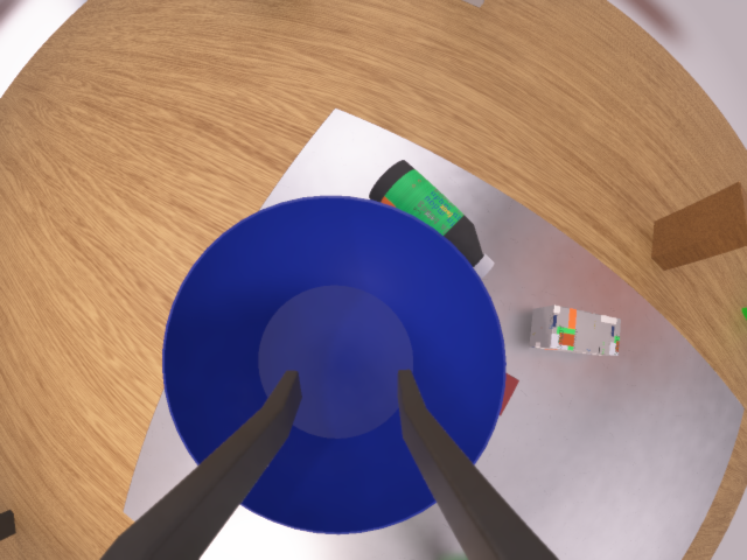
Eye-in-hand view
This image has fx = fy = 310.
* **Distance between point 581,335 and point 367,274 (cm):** 23.7
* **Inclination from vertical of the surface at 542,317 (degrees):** 0
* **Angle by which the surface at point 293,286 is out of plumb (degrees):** 41
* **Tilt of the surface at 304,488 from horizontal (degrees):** 61
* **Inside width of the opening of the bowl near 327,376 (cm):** 25.5
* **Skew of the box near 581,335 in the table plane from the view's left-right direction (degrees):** 10
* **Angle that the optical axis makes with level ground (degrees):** 79
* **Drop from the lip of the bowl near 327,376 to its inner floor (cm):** 9.2
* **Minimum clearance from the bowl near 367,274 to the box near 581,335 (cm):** 9.2
